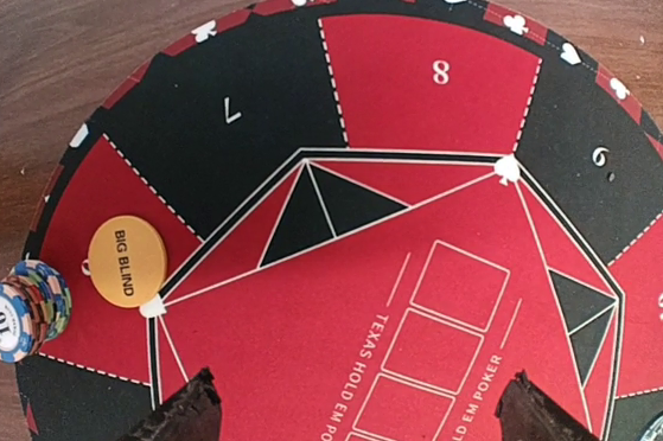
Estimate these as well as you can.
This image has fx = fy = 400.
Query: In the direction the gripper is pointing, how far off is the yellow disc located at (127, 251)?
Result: The gripper's remaining advance to be level with the yellow disc located at (127, 251) is 92 mm.
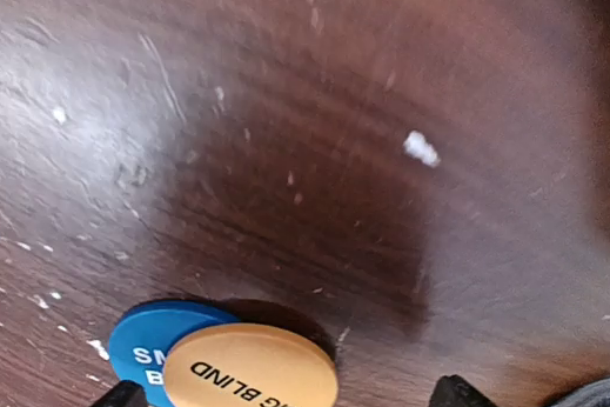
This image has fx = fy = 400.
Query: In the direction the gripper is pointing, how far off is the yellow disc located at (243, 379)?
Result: The gripper's remaining advance to be level with the yellow disc located at (243, 379) is 7 mm.
